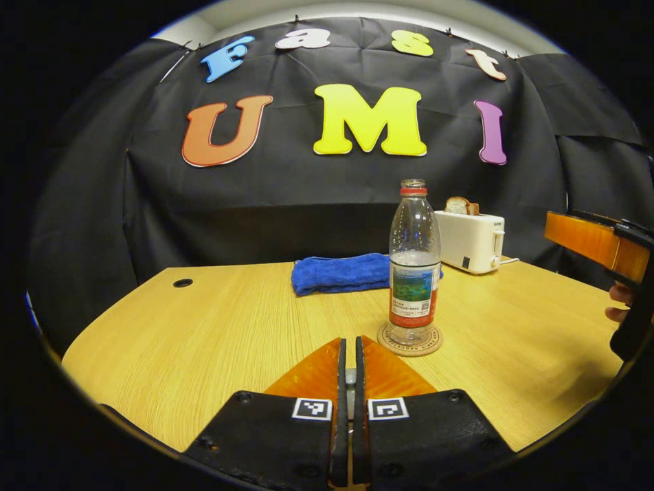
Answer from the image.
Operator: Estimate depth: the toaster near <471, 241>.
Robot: 16.7 inches
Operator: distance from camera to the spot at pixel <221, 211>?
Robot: 22.9 inches
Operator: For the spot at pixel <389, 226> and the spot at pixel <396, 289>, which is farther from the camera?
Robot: the spot at pixel <389, 226>
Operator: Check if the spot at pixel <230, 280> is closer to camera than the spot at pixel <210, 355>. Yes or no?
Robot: no
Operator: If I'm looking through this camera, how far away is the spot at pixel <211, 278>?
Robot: 20.2 inches
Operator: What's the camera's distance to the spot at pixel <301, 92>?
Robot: 21.1 inches
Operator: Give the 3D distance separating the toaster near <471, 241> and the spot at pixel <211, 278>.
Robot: 25.6 inches
